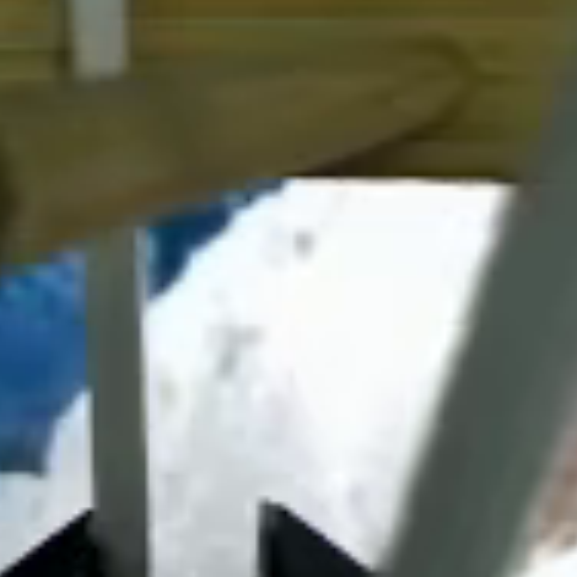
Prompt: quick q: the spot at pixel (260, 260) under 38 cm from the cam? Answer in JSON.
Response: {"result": true}

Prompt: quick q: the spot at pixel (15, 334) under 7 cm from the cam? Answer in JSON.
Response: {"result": false}

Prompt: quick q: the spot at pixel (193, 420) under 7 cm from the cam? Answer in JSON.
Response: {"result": false}

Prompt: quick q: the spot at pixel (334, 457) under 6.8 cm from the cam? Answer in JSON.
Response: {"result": false}

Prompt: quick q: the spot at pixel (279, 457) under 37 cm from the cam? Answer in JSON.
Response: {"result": true}

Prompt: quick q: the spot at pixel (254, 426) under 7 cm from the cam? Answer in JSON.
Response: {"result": false}

